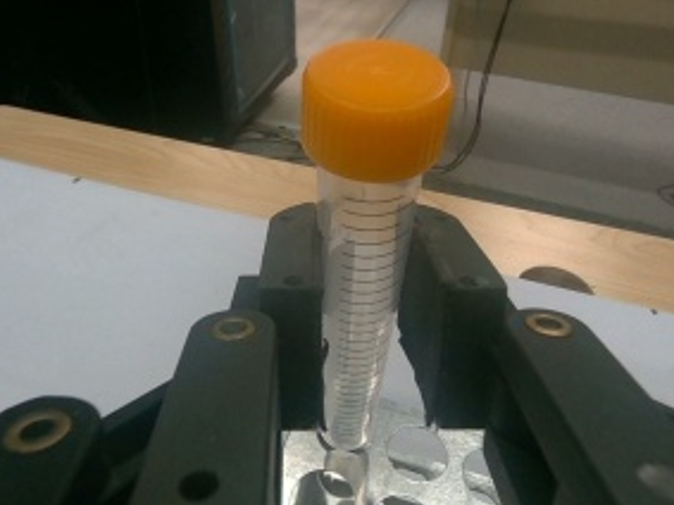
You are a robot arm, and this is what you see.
If I'm looking through this camera, how far away is the surface at column 182, row 1?
1.25m
The surface at column 360, row 375 vs the surface at column 515, row 151: is the first one nearer the camera? (yes/no)
yes
How far from the camera would you say the surface at column 84, row 129 is?
0.48m
What distance separates the surface at column 208, row 27 from the surface at column 217, row 58?
0.08m
Give the depth of the surface at column 217, row 58 relative to the camera.
1.34m
Let me know the depth of the surface at column 565, row 27.
1.25m
What's the 3D distance the surface at column 84, row 129 to the surface at column 515, row 151?
1.57m
At what distance from the camera does the surface at column 208, row 27 appear?
1.30m
